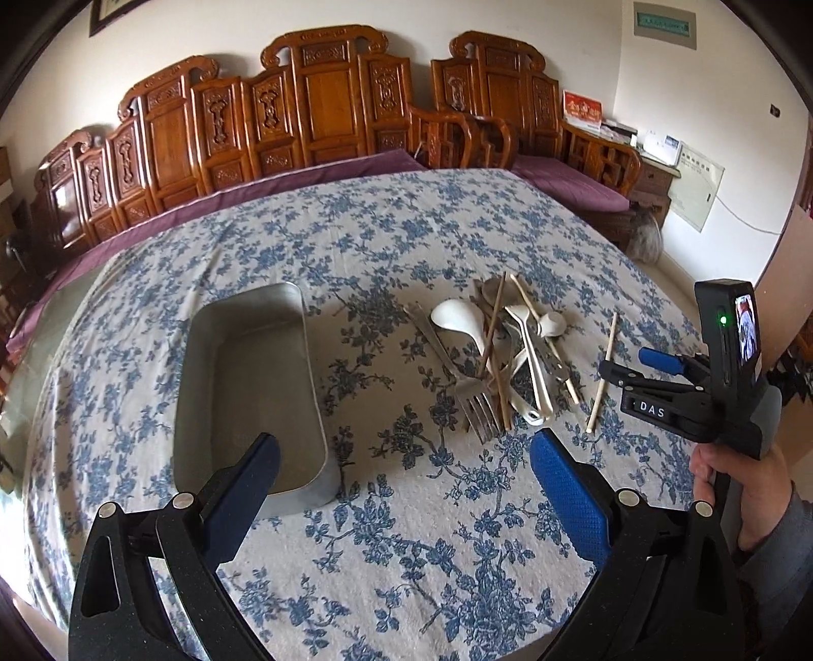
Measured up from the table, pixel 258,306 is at 0.033 m.
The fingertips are 0.115 m off the table.
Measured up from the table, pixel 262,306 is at 0.033 m.
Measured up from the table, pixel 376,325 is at 0.000 m.
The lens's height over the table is 0.237 m.
